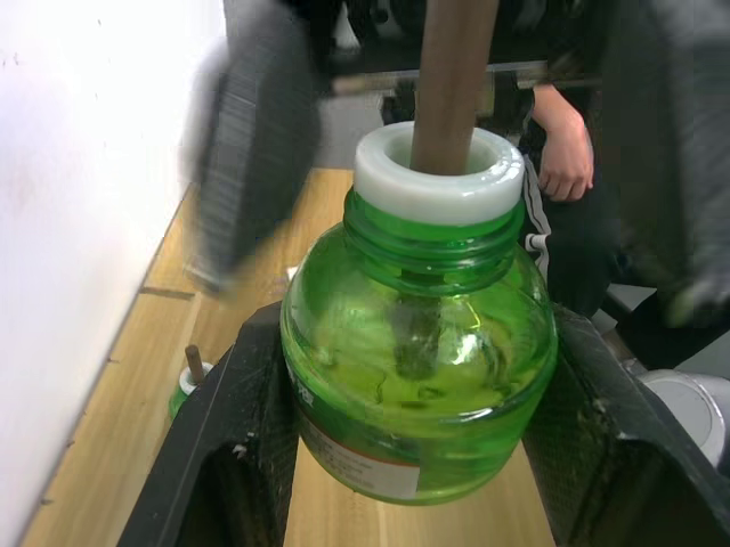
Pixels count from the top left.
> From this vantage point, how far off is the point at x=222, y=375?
about 0.067 meters
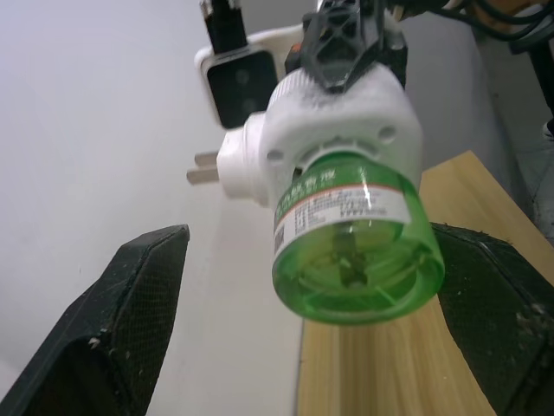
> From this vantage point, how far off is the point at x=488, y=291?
about 0.070 meters
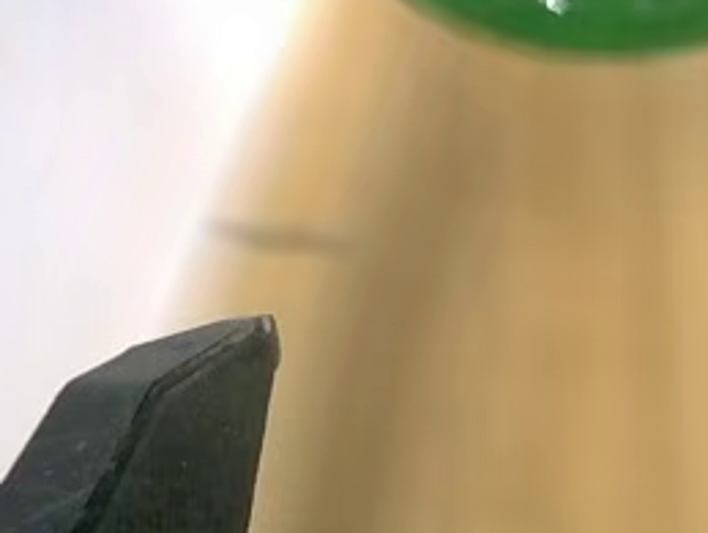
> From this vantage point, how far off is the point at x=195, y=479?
about 0.083 meters
